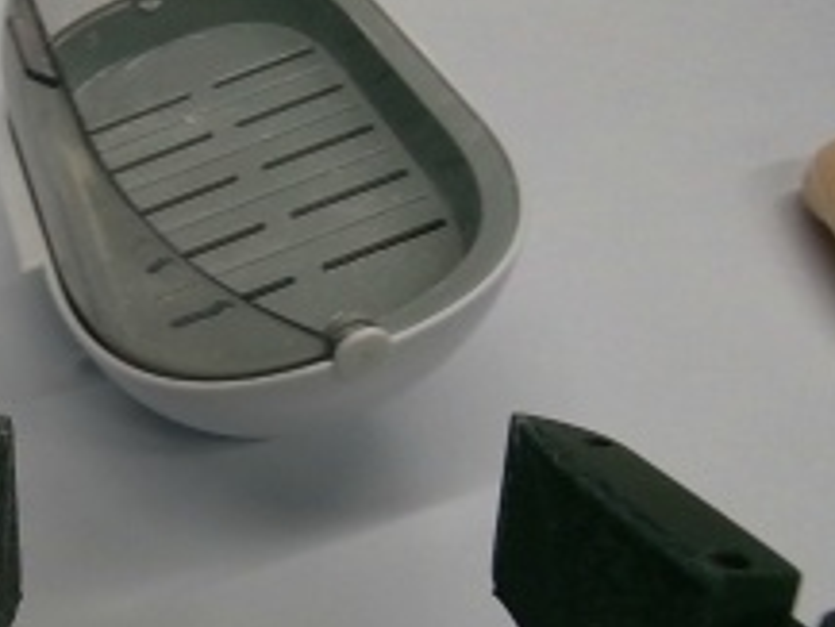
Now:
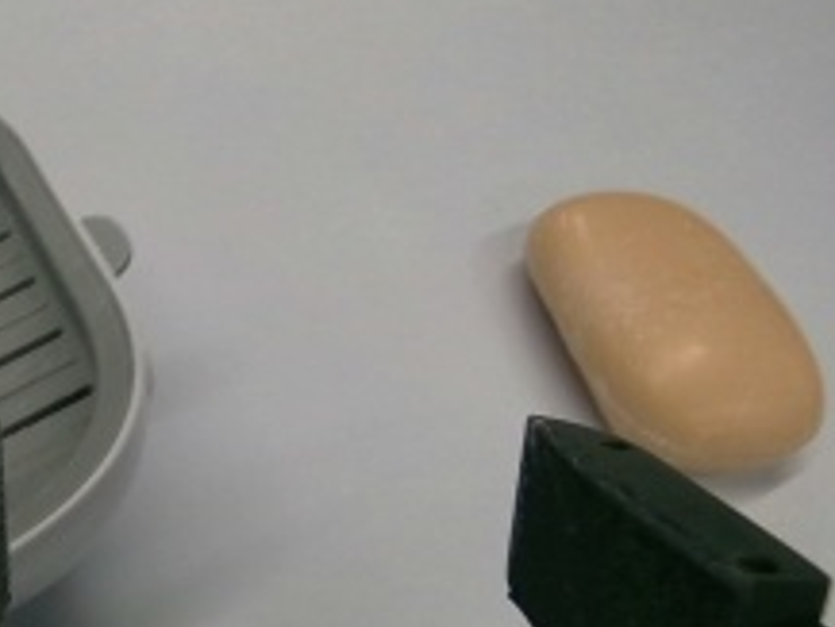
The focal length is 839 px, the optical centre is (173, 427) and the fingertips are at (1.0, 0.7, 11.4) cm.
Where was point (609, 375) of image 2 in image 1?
out of view
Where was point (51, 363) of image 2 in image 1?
[401, 197]
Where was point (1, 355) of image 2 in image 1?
[345, 189]
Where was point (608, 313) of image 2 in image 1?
out of view
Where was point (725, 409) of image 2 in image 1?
out of view
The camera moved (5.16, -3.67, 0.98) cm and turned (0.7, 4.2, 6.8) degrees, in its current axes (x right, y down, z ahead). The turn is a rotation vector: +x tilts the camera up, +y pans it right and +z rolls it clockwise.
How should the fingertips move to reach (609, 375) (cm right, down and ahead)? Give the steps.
Same point in image 1: out of view, so can't triangulate
Estimated depth ≈ 19.9 cm
Right of the camera = (x - centre x) × depth / focal length = (609 - 173) × 19.9 / 839 = 10.3 cm
Down from the camera = (y - centre y) × depth / focal length = (375 - 427) × 19.9 / 839 = -1.2 cm
From the fingertips = (right, down, depth) - fingertips = (10.3, -1.2, 19.9) - (1.0, 0.7, 11.4) = (9.3, -1.9, 8.5) cm
Between the fingers? no
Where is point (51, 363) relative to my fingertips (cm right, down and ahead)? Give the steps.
Same point in image 1: (401, 197)
Lens distortion: small
Without the rotation = (401, 197) rotated by (-0.7, -4.2, -6.8) degrees = (308, 190)
Parallax in x = 308 - 51 = 257 px
Pixels from centre = 308 - 173 = 135 px
Depth = (focal length × move right - pixels from centre × move ahead) / parallax = (839 × 5.16 - 135 × 0.98) / 257 = (4329.24 - 132.3) / 257 = 4196.94 / 257 = 16.3 cm
Right of the camera = (x - centre x) × depth / focal length = (51 - 173) × 16.3 / 839 = -2.4 cm
Down from the camera = (y - centre y) × depth / focal length = (363 - 427) × 16.3 / 839 = -1.2 cm
From the fingertips = (right, down, depth) - fingertips = (-2.4, -1.2, 16.3) - (1.0, 0.7, 11.4) = (-3.4, -1.9, 4.9) cm
Between the fingers? no
